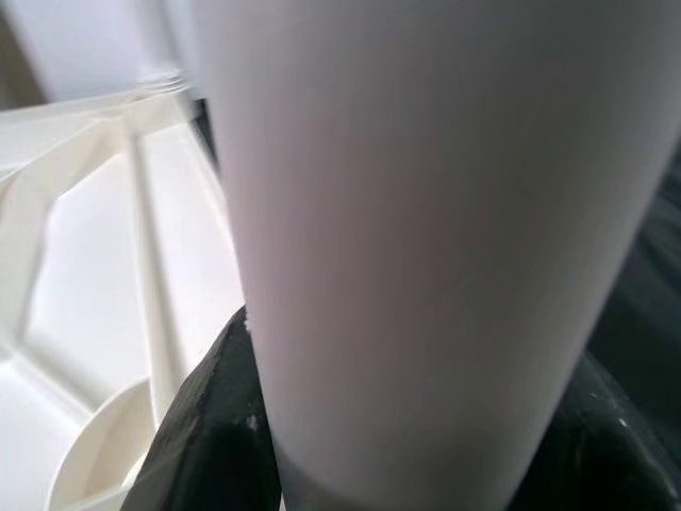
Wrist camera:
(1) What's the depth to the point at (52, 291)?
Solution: 226 millimeters.
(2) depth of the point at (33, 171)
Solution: 362 millimeters.
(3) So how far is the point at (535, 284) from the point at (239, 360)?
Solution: 42 millimeters.
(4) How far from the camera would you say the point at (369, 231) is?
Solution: 46 millimeters.
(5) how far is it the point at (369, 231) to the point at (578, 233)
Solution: 23 millimeters.
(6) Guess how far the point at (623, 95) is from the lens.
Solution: 40 millimeters.
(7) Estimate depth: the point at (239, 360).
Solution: 64 millimeters.
